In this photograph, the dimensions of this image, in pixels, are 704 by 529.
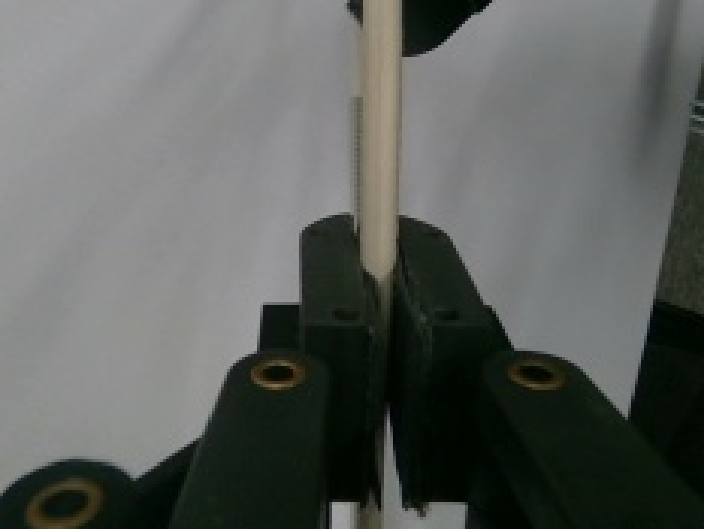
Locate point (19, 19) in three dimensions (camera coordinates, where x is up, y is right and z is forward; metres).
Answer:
(0.122, -0.166, 0.309)

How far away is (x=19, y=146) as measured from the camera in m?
0.266

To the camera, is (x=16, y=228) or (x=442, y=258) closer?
(x=442, y=258)

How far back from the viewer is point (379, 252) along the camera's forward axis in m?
0.088

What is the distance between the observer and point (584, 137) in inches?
11.39

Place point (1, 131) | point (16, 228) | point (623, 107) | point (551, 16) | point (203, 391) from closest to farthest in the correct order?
point (203, 391), point (16, 228), point (1, 131), point (623, 107), point (551, 16)

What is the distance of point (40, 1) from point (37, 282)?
0.562 ft

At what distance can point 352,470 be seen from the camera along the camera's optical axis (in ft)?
0.262

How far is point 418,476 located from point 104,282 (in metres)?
0.185

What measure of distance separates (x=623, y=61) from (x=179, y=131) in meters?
0.211

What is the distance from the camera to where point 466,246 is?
253mm

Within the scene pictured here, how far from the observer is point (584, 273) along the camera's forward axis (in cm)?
24.9

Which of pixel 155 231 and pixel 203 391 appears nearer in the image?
pixel 203 391

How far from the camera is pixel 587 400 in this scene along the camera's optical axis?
0.065 m

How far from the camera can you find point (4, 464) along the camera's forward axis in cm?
19.8

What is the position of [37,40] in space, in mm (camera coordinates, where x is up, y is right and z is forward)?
(109, -153, 302)

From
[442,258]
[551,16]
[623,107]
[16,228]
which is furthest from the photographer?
[551,16]

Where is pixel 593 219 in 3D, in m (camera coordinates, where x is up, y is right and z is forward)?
(0.018, 0.094, 0.264)

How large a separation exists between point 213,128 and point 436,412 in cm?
22.8

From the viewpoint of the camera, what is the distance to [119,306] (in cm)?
23.0

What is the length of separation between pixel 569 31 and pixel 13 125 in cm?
26.7

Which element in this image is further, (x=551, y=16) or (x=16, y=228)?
(x=551, y=16)

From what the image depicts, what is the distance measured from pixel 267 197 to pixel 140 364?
0.083m
